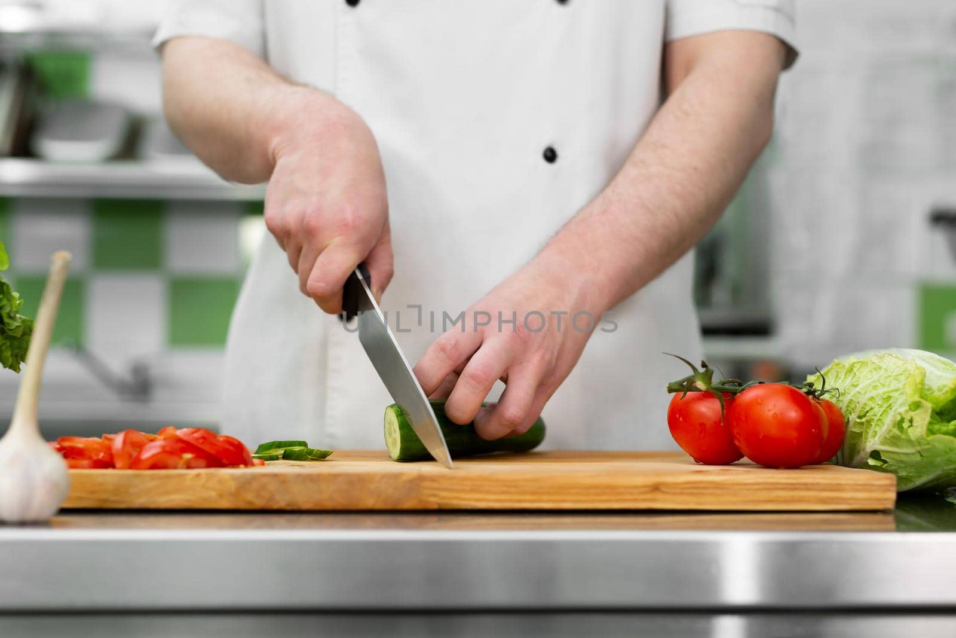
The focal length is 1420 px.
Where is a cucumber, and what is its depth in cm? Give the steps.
Location: (452, 437)
Endpoints: (385, 433), (540, 441)
Size in pixels = sqrt((540 - 385)^2 + (441 - 433)^2) = 155 px
Real size ≈ 11.6 cm
Distance from the camera = focal length * real size / size in pixels = 1420 * 11.6 / 155 = 106.3 cm
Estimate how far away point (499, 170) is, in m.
1.31
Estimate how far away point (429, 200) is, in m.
1.30
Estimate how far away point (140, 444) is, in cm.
96.1
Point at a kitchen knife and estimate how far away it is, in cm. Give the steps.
Location: (392, 362)
Endpoints: (350, 275), (447, 467)
Size in pixels = sqrt((447 - 350)^2 + (467 - 275)^2) = 215 px
Real size ≈ 15.7 cm
Distance from the camera = focal length * real size / size in pixels = 1420 * 15.7 / 215 = 103.7 cm
